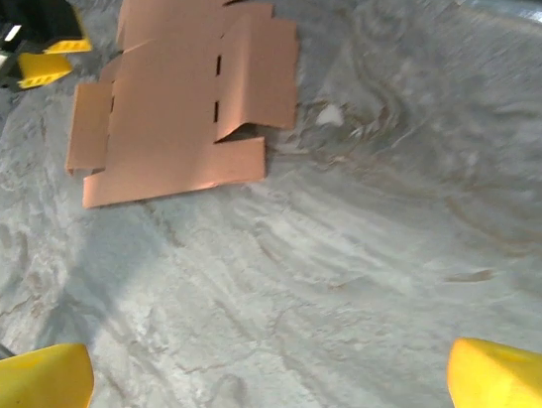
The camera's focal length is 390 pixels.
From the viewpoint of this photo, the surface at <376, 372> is 23 cm away.
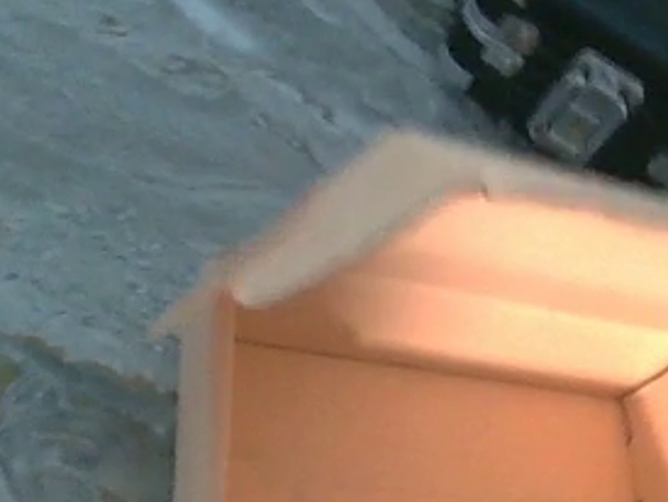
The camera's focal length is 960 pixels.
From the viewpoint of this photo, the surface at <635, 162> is 34 cm away.
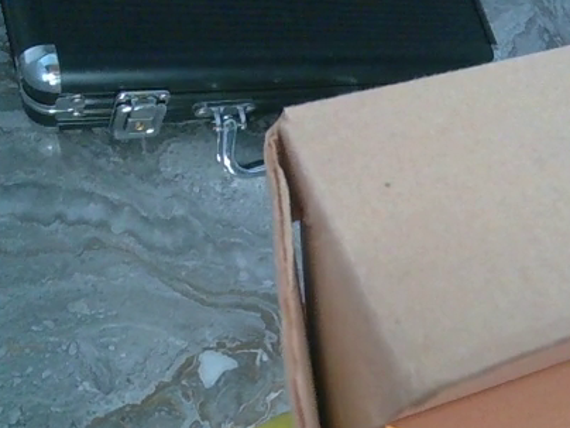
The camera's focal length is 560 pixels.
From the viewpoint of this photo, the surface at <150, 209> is 32 cm away.
